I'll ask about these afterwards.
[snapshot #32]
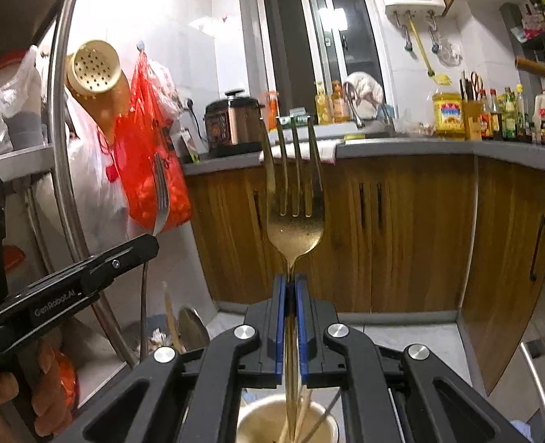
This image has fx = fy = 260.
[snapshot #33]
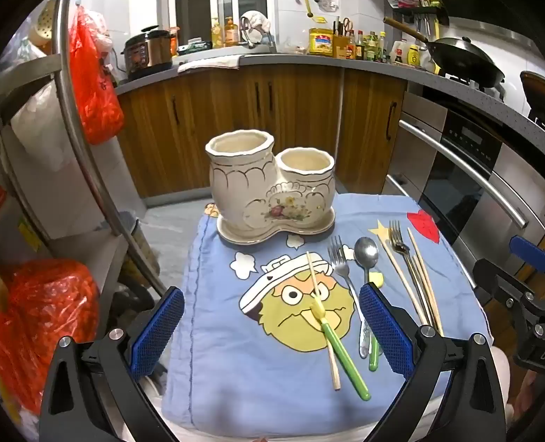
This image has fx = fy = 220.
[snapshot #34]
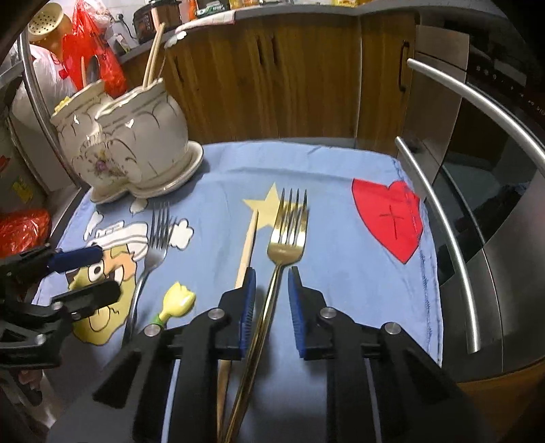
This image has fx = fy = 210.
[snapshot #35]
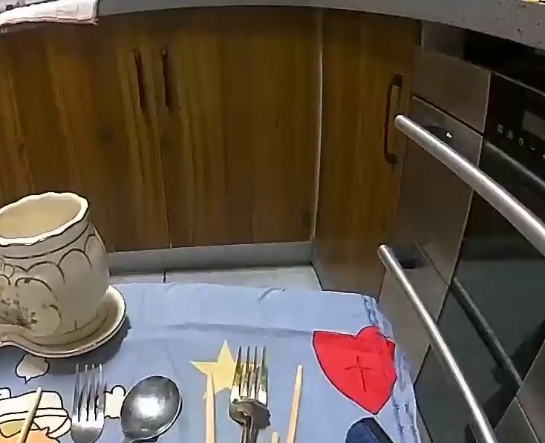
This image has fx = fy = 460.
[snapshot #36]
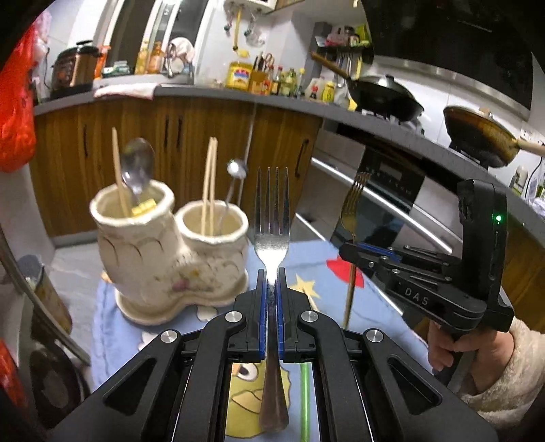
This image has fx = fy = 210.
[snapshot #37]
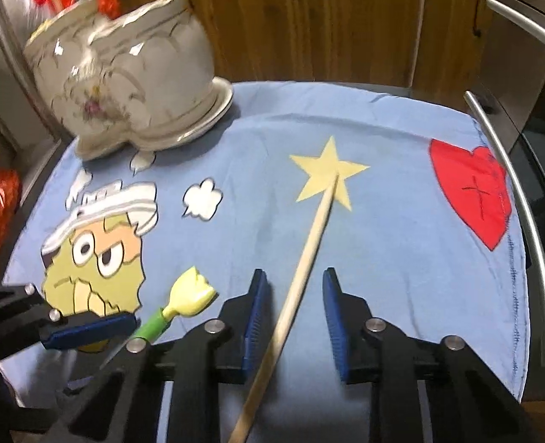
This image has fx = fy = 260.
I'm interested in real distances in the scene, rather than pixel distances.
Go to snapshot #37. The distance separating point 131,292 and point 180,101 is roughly 133 millimetres.
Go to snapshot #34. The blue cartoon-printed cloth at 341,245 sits 149 millimetres from the camera.
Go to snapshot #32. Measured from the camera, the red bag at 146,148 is 747 millimetres away.
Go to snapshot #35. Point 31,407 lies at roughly 278 millimetres from the camera.
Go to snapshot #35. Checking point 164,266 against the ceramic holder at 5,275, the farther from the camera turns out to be point 164,266.
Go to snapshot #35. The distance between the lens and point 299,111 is 1162 millimetres.
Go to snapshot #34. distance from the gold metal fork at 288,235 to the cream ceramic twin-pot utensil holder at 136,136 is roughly 157 millimetres
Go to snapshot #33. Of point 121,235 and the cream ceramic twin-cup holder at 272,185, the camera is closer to the cream ceramic twin-cup holder at 272,185.
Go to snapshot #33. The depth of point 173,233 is 1083 millimetres.
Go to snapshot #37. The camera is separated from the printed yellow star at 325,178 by 161 millimetres.
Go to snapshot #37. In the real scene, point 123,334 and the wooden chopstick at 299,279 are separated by 110 millimetres, point to point.
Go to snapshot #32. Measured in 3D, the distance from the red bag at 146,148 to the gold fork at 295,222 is 802 millimetres.
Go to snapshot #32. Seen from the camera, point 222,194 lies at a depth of 1069 millimetres.
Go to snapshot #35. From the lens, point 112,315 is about 353 millimetres away.
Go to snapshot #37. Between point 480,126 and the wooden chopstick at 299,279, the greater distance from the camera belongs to point 480,126.
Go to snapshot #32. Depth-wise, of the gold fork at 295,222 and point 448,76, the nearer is the gold fork at 295,222.
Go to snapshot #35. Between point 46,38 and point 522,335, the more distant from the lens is point 46,38.
